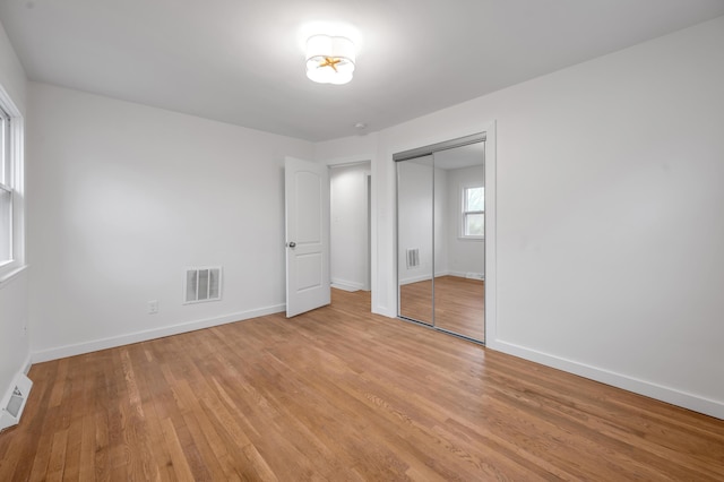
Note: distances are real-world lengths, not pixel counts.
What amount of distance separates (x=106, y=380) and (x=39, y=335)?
94 centimetres

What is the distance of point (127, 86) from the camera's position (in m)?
2.65

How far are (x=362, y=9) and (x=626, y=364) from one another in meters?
2.99

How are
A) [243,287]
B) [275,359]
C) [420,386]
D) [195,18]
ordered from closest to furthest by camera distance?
[195,18] → [420,386] → [275,359] → [243,287]

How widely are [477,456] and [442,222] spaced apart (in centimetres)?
247

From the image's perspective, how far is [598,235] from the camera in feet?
7.41

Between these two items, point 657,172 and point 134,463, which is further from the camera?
point 657,172

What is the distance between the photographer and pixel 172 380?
231cm

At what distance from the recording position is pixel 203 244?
3.50m

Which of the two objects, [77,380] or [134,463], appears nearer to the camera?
[134,463]

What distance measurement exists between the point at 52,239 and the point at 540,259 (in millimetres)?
4317

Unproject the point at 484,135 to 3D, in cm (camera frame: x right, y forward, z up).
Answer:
(120, 289, 103)

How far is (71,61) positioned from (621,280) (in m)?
4.43

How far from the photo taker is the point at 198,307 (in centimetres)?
348

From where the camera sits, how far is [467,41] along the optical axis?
2.02 metres

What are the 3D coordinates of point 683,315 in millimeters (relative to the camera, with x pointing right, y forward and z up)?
(2117, 1950, -487)

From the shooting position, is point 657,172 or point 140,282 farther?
point 140,282

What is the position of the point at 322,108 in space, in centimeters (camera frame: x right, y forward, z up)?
(-41, 315, 141)

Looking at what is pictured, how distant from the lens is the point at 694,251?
190 centimetres

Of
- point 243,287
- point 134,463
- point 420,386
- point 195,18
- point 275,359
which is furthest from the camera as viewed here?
point 243,287

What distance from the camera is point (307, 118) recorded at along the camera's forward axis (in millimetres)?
3455

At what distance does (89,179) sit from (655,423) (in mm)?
4761

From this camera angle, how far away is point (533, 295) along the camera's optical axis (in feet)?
8.59
